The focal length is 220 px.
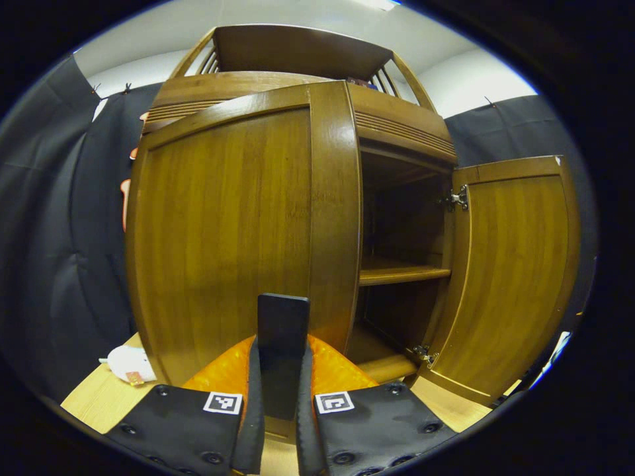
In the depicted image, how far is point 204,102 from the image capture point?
0.727 ft

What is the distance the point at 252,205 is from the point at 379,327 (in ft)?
2.05

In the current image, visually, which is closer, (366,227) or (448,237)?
(448,237)

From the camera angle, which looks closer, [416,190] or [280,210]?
[280,210]

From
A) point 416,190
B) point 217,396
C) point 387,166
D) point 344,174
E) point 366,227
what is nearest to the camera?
point 217,396

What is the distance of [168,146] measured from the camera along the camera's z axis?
18.8 centimetres

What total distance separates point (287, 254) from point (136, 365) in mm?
517

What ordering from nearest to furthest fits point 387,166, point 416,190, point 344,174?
point 344,174
point 387,166
point 416,190

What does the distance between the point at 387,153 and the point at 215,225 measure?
0.969ft

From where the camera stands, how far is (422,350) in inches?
15.35

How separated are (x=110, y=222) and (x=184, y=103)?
2.439 feet

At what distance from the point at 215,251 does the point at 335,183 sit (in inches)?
4.79

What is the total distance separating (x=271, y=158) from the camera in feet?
0.53

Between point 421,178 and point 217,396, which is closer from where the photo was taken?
point 217,396

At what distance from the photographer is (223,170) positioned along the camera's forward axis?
172 millimetres

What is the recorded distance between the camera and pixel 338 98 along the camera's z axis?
148 millimetres

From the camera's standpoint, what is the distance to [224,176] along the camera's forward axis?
17.2 cm

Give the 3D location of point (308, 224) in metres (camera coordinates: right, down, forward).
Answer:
(-0.006, -0.011, 0.157)

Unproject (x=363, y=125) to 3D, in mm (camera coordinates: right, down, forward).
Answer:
(83, -202, 291)

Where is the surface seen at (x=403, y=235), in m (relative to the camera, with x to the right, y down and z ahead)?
(0.236, -0.010, 0.543)

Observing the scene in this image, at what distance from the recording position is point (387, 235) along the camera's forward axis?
0.62 metres

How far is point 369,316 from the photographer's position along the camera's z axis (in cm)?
68.0

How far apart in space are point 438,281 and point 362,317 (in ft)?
1.27
